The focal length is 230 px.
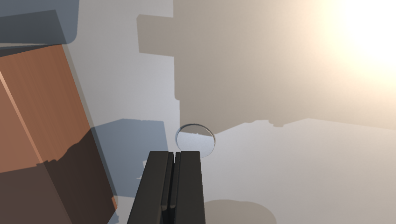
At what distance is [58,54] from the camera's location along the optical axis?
4.84 inches

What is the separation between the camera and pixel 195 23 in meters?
0.11

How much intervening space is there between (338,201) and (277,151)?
5.0cm

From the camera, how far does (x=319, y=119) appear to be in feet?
0.39

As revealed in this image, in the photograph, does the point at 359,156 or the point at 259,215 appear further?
the point at 259,215

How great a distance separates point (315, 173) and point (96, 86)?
13.6 cm

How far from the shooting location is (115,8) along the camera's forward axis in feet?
0.37

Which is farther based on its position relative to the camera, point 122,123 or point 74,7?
point 122,123

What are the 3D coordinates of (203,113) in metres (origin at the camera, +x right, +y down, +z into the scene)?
(0.003, 0.001, 0.128)

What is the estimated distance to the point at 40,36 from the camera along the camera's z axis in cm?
12.7

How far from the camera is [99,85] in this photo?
13.3 cm

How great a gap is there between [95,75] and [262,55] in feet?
0.30

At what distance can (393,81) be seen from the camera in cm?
10.4

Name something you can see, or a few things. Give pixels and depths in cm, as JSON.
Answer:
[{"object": "box", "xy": [47, 144], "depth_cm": 11.5}, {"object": "coin", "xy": [196, 139], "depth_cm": 13.4}]

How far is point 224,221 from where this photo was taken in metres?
0.16

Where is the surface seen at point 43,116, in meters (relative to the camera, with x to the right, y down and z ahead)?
(-0.076, 0.002, 0.113)

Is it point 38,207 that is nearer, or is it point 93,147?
point 38,207
